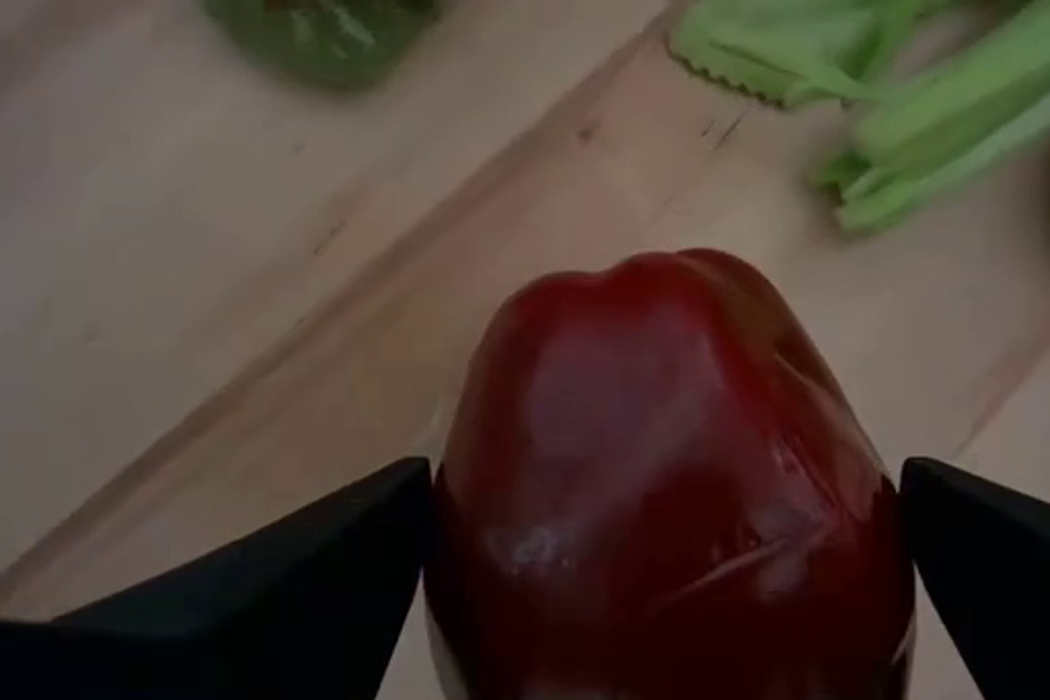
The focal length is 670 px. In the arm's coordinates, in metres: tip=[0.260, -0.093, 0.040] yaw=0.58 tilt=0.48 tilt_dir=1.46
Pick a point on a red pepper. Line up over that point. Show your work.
Red pepper: at (672, 571)
Where the gripper would land: (676, 492)
Gap right in the picture ≈ -0.012 m
Gap up in the picture ≈ -0.004 m
Picture right, in the arm's axes = (cos(yaw), sin(yaw)) = (cos(0.58), sin(0.58)) = (0.836, 0.548)
Picture up, in the arm's axes = (-sin(yaw), cos(yaw)) = (-0.548, 0.836)
Move = gap right × picture right + gap up × picture up = -0.012 × (0.836, 0.548) + (-0.004) × (-0.548, 0.836) = (-0.008, -0.010) m
Target = tip + move = (0.260, -0.093) + (-0.008, -0.010) = (0.252, -0.103) m
Length of the move = √((-0.008)² + (-0.010)²) = 0.013 m
Lined up already (within 0.02 m)? 0.013 < 0.02, so yes
